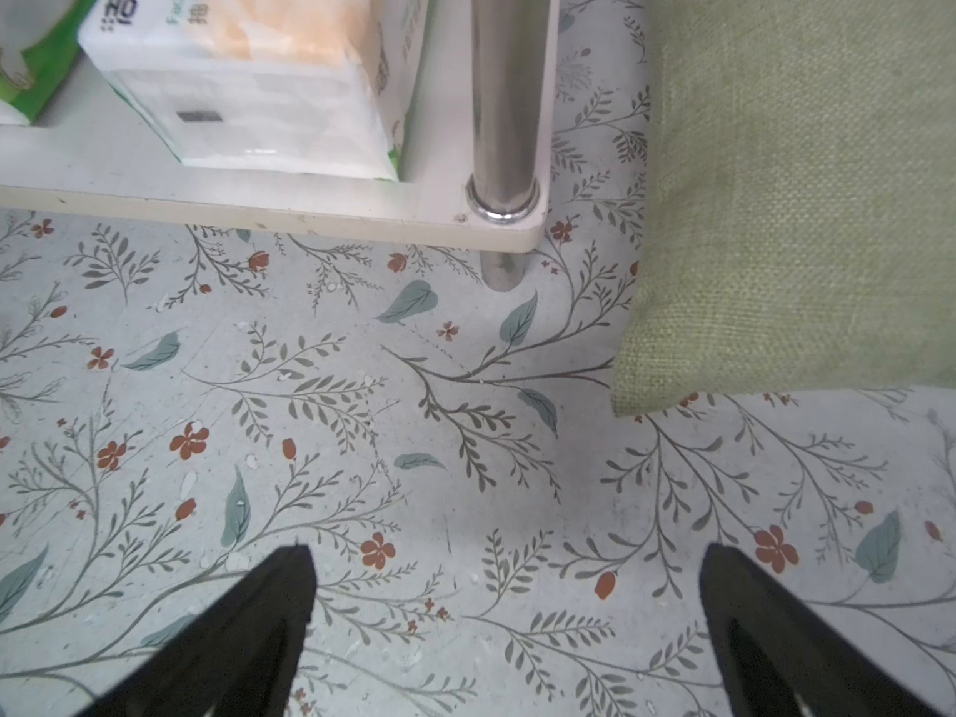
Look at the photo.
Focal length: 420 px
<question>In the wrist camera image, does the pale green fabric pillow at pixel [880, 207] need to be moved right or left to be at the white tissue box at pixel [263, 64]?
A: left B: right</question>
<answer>A</answer>
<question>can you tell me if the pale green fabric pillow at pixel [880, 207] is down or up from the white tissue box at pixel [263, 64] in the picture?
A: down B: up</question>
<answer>A</answer>
